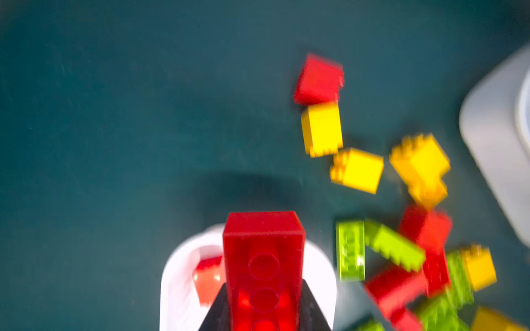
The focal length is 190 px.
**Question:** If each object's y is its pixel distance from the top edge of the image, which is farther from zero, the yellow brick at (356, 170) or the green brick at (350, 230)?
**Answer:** the green brick

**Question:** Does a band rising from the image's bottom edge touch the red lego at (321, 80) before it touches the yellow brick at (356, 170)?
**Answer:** no

